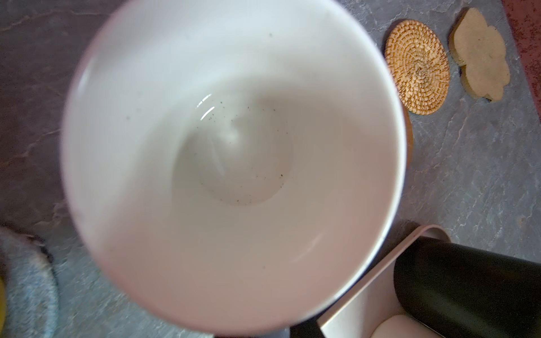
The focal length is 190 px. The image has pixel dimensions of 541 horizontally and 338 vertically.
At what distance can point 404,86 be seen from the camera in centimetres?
22.0

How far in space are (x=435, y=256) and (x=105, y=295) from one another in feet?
0.887

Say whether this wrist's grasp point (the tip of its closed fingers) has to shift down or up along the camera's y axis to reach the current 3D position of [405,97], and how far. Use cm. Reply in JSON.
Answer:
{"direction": "up", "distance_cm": 12.6}

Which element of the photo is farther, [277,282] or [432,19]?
[432,19]

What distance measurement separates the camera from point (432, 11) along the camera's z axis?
253 millimetres

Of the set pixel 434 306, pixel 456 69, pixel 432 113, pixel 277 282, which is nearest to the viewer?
pixel 277 282

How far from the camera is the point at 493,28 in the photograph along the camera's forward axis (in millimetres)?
285

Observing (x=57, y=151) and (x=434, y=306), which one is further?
(x=434, y=306)

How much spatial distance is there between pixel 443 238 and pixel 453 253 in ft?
0.190

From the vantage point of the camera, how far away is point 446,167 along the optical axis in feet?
0.796

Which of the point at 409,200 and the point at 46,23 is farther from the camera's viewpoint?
the point at 409,200

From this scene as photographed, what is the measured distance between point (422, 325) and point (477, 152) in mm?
234

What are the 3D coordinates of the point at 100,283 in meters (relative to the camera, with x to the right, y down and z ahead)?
(-0.113, 0.073, 0.128)

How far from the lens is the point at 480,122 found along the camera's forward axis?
27.1cm

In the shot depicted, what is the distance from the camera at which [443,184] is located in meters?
0.239

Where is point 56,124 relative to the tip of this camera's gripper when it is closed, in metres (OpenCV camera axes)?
(-0.141, -0.078, 0.031)

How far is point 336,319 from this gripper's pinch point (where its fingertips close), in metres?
0.132

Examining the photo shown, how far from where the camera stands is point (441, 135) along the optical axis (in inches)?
9.59

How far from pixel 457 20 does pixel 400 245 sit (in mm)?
309

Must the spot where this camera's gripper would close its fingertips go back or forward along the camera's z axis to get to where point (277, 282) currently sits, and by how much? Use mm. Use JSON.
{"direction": "back", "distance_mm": 35}

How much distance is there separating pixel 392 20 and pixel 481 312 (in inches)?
10.94

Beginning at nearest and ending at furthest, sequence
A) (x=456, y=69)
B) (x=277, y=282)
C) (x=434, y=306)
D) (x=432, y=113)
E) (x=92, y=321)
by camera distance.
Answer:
(x=277, y=282) → (x=92, y=321) → (x=434, y=306) → (x=432, y=113) → (x=456, y=69)

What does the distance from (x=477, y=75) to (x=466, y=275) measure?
0.267 m

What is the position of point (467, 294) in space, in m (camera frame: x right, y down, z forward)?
(0.152, 0.091, 0.145)

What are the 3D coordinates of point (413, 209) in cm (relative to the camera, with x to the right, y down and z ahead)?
(16.8, 4.5, 22.0)

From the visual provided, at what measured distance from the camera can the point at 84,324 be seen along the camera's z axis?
0.124 metres

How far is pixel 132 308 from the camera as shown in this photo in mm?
132
